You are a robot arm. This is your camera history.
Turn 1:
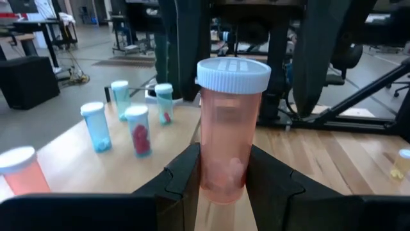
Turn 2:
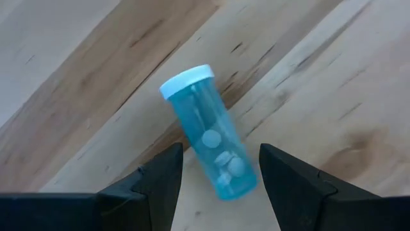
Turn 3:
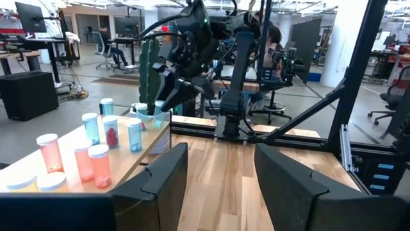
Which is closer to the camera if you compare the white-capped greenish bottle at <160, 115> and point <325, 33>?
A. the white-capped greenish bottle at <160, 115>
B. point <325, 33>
A.
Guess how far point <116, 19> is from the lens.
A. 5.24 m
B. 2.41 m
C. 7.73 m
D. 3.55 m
A.
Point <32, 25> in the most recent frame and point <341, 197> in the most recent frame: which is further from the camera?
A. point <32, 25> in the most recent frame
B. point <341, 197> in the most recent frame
A.
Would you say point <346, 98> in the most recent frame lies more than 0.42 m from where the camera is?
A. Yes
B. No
A.
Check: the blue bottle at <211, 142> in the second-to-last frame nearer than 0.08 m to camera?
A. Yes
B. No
B.
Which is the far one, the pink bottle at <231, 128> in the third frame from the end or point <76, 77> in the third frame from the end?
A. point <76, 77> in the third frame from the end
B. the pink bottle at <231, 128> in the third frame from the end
A.
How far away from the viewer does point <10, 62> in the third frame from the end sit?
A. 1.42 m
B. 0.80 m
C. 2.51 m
C.
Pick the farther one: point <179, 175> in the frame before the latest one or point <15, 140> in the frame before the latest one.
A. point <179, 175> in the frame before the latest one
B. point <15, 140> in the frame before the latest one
B.
